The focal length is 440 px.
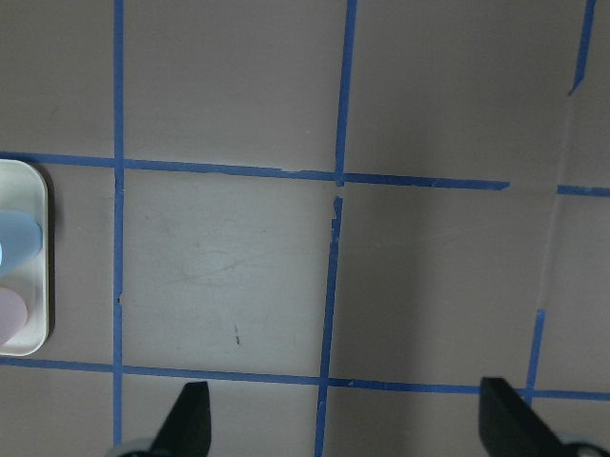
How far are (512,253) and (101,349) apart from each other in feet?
1.578

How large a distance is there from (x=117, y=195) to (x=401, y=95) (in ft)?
1.067

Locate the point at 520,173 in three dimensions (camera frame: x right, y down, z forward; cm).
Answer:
(23.0, -6.1, 47.7)

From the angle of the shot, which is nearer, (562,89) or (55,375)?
(562,89)

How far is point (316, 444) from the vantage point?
20.82 inches

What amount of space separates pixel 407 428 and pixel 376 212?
262 millimetres

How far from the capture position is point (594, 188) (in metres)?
0.479

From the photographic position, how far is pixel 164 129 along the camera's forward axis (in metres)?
0.474

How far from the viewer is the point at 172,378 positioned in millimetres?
518

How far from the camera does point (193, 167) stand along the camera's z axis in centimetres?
48.0

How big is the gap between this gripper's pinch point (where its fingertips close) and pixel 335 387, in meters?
0.379

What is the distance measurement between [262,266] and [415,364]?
0.689ft

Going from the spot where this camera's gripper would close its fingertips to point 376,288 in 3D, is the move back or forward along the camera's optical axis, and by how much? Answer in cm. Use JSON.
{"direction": "forward", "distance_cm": 33.8}

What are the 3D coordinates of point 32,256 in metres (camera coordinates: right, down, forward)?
(-0.297, 0.028, 0.477)

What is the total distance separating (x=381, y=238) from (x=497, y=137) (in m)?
0.163

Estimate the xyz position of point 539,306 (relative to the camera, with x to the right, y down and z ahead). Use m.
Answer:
(0.263, 0.086, 0.500)

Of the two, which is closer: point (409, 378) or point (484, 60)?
point (484, 60)

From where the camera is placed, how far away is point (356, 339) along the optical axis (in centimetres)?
50.8

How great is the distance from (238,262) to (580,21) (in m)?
0.440

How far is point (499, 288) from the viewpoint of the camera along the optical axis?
49.7cm

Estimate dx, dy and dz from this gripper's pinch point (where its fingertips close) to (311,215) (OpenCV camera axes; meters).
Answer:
(-0.009, -0.074, 0.326)

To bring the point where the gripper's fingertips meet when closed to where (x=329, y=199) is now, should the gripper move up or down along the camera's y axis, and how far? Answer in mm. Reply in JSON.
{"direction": "up", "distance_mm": 91}

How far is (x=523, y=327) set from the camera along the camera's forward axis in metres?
0.504

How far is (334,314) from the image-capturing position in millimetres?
504

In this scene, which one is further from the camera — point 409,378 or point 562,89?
point 409,378
